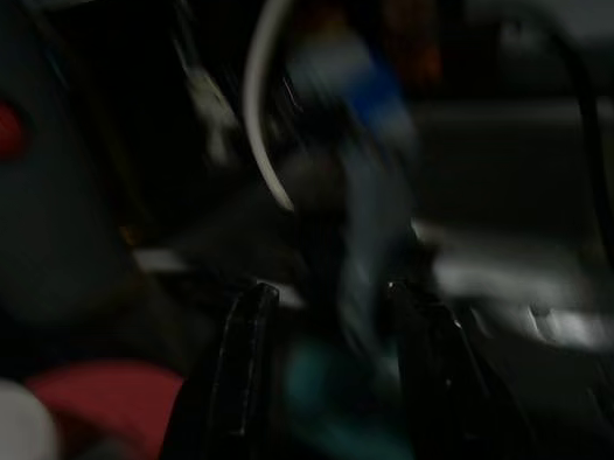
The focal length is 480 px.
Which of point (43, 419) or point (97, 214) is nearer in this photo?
point (43, 419)

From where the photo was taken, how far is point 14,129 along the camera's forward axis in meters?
0.335

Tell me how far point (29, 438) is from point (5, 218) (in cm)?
18.4

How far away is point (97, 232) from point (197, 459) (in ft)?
1.269

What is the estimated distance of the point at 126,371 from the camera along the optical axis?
269 millimetres

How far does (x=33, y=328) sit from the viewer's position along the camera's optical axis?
371mm

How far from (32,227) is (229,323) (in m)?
0.327

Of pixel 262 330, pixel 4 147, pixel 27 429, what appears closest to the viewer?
pixel 262 330

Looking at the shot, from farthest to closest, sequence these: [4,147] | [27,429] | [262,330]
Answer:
1. [4,147]
2. [27,429]
3. [262,330]

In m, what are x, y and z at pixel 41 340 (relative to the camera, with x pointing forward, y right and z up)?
(0.366, -0.206, -0.086)

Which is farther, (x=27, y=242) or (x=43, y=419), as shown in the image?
(x=27, y=242)

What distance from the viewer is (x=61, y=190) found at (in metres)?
0.376

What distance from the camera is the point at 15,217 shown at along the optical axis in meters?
0.345

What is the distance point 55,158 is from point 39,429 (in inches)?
8.77

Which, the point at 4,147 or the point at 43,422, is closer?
the point at 43,422

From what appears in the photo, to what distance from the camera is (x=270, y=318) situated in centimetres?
9.4

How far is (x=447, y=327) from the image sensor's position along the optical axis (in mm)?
88

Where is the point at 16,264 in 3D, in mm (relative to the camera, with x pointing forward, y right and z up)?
(353, -218, -26)

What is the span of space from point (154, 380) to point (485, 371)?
0.225m

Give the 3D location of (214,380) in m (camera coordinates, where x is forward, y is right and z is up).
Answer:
(0.078, -0.015, -0.025)

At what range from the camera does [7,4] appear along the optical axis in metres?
0.338

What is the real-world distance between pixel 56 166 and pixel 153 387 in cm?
21.0

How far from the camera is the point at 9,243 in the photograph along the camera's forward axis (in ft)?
1.136
